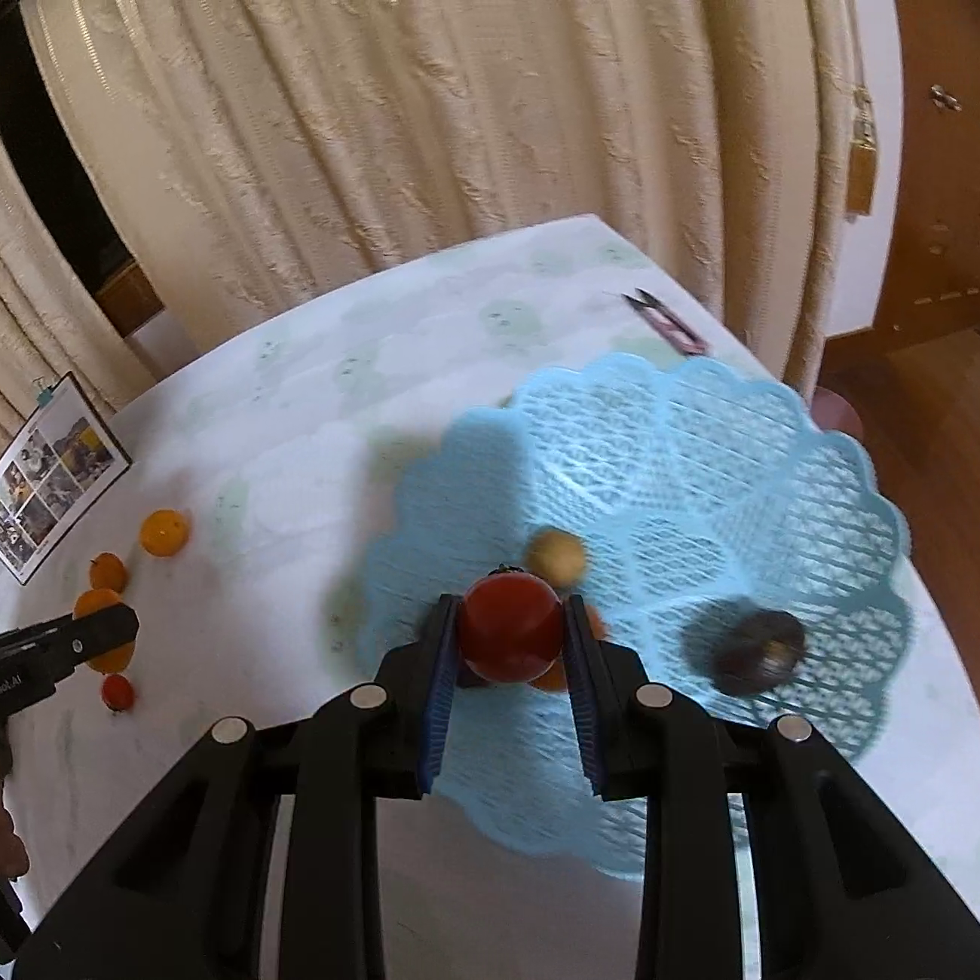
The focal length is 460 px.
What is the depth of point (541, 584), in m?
0.12
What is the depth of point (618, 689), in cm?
8.1
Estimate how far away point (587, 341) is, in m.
0.31
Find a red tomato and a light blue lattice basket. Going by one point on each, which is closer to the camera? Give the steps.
Red tomato: at (509, 620), depth ≈ 11.3 cm
Light blue lattice basket: at (710, 505), depth ≈ 21.0 cm
Comparison: 11.3 < 21.0
Answer: red tomato
